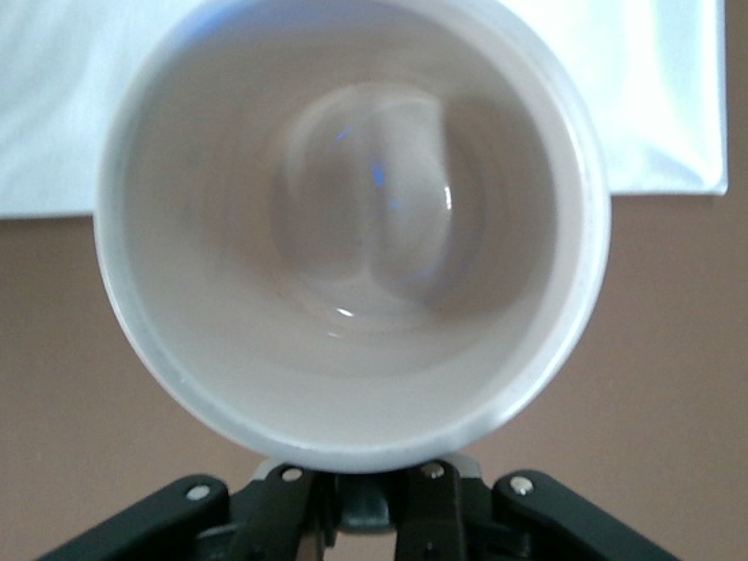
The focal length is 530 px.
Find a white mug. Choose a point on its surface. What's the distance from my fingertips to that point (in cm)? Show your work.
Where the fingertips would meet: pixel (375, 428), depth ≈ 16.4 cm
White mug: pixel (350, 218), depth ≈ 17.0 cm
Ahead = object depth − fingertip depth = 17.0 − 16.4 = 0.6 cm
Right of the fingertips ≈ -0.8 cm
Down from the fingertips ≈ -6.6 cm
Distance = √(ahead² + right² + down²) = √(0.6² + (-0.8)² + (-6.6)²) = 6.7 cm
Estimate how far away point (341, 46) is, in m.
0.13
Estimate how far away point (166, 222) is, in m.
0.12
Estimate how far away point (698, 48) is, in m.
0.29
